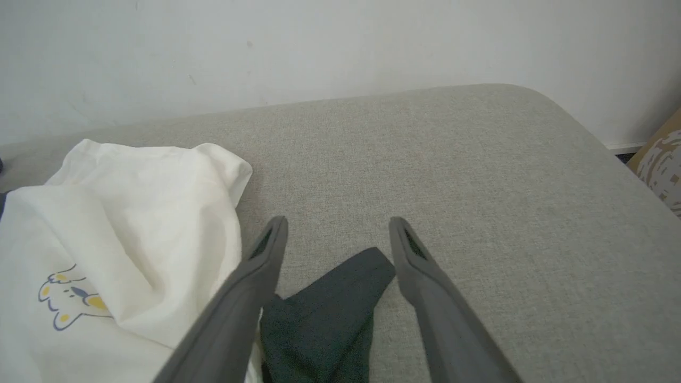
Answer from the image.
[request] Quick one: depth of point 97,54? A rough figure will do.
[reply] about 0.44 m
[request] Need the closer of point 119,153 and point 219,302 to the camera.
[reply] point 219,302
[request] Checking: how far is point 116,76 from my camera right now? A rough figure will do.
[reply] about 0.47 m
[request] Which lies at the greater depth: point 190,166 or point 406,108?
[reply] point 406,108
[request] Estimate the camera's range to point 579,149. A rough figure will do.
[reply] about 0.28 m
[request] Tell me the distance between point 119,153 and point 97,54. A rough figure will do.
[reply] about 0.28 m
